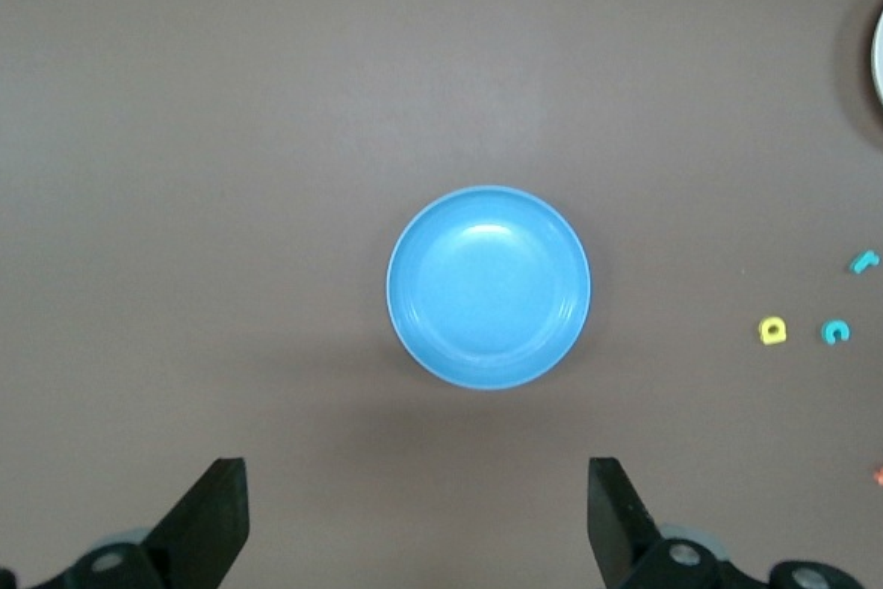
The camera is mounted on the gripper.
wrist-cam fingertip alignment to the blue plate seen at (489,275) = right 4.3 centimetres / up 0.2 centimetres
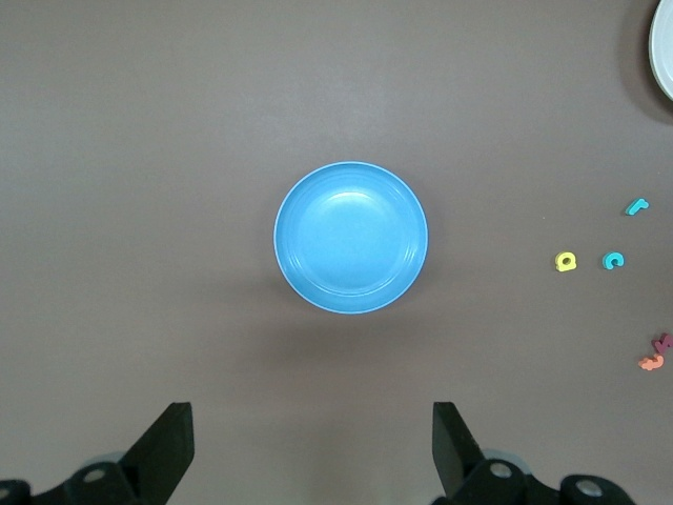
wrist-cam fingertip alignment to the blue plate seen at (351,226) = right 2.5 centimetres / up 6.9 centimetres
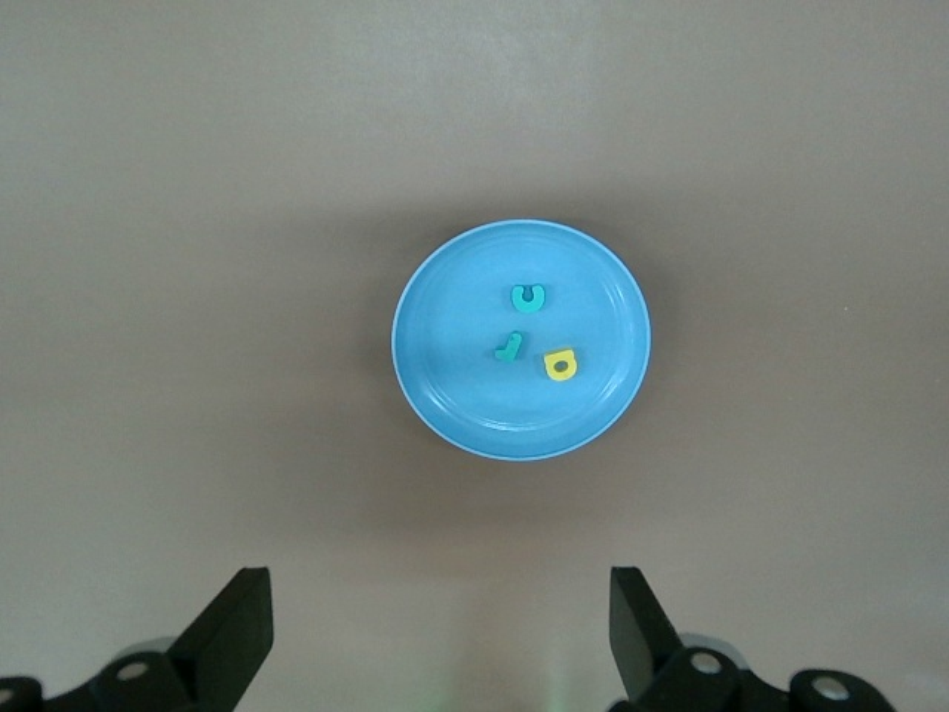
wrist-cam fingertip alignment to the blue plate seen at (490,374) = right 1.9 centimetres / up 2.6 centimetres
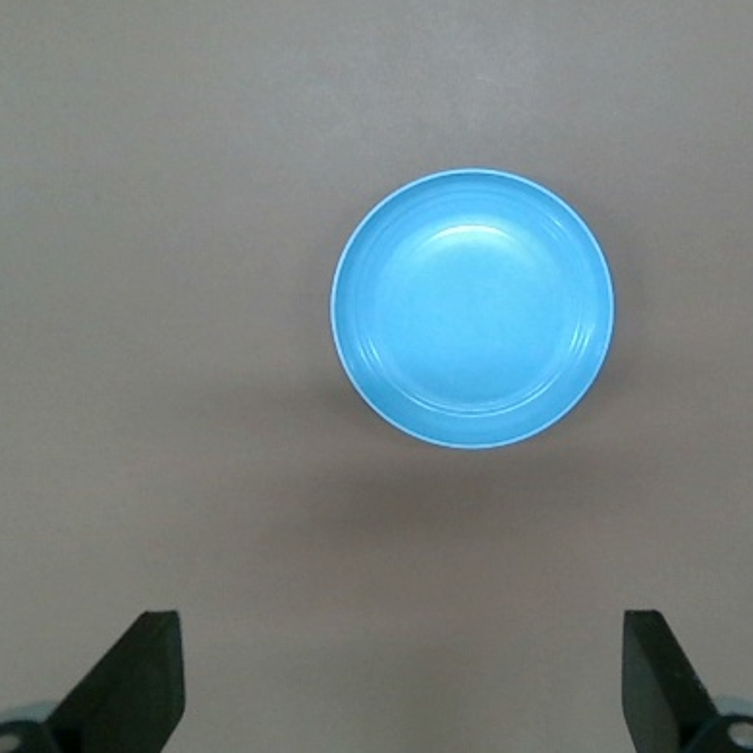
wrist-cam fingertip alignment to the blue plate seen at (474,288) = right 2.5 centimetres / up 6.9 centimetres
